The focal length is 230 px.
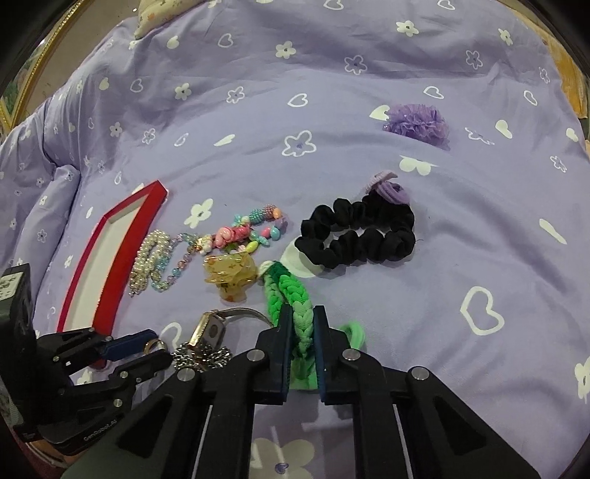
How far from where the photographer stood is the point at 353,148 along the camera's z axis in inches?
8.99

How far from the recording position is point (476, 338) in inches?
3.89

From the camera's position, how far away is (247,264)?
0.168 m

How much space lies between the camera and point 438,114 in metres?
0.190

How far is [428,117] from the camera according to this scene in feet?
0.640

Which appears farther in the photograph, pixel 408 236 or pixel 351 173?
pixel 351 173

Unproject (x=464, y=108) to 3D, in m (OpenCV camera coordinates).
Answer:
(0.279, -0.245, 0.248)

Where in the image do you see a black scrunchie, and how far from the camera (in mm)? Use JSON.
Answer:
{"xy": [357, 235], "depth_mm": 157}

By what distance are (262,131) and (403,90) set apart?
9.83 inches

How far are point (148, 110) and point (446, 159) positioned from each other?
606 mm

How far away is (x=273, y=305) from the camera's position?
0.481ft

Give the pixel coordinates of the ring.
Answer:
[153, 345]

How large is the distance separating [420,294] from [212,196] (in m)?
0.241

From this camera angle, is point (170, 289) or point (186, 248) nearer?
point (170, 289)

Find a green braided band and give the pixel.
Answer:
(291, 291)

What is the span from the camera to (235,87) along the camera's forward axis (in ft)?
1.198

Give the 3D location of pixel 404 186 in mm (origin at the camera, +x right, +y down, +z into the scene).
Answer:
(91, -58, 176)

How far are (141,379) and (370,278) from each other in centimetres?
18.9

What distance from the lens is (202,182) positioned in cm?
28.1
